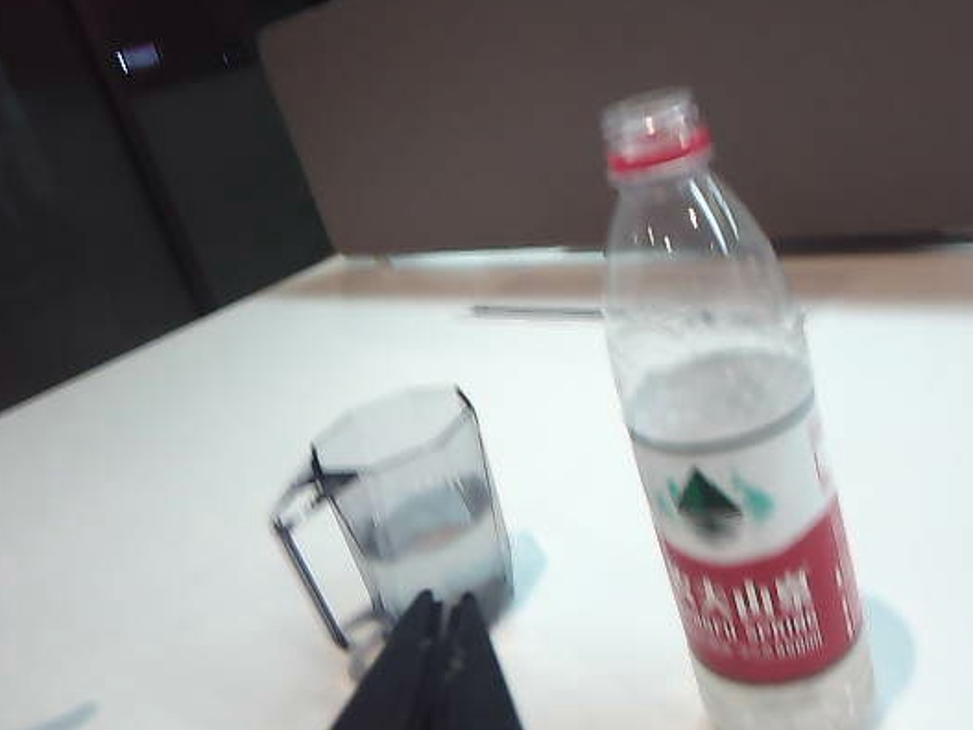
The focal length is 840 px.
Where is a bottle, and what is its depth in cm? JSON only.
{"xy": [733, 435], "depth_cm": 24.9}
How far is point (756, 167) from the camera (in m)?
0.734
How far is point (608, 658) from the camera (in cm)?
36.4
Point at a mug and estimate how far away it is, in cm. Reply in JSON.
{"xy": [410, 512], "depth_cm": 37.0}
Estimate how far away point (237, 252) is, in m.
3.034
